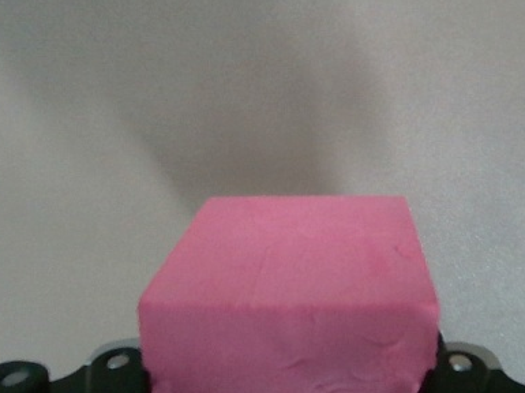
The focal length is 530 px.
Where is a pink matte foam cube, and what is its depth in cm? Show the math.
Pixel: (287, 315)
Edges: (141, 324), (437, 324)
Size in pixels = 437 - 141 = 296 px
Physical size ≈ 5.9 cm
Distance from the camera = focal length * physical size / size in pixels = 530 * 5.9 / 296 = 10.6 cm
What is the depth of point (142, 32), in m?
0.22
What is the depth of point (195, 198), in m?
0.23
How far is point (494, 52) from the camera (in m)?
0.22
